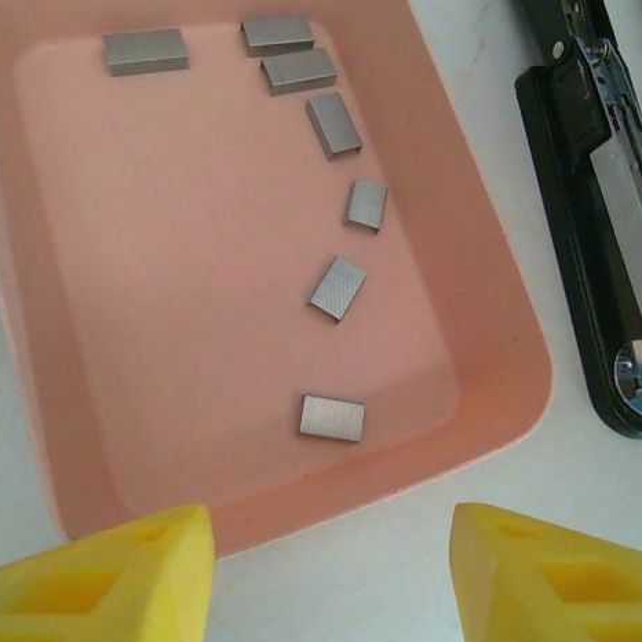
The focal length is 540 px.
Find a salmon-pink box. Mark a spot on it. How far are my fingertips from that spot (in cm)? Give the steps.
Where the fingertips would meet: at (332, 531), depth ≈ 9.4 cm
Salmon-pink box: at (226, 276), depth ≈ 17.8 cm
Ahead = object depth − fingertip depth = 17.8 − 9.4 = 8.4 cm
Right of the fingertips ≈ -3.3 cm
Down from the fingertips ≈ -5.2 cm
Total distance = √(ahead² + right² + down²) = √(8.4² + (-3.3)² + (-5.2)²) = 10.4 cm
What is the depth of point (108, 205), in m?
0.175
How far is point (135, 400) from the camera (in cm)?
16.3
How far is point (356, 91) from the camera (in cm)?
20.3
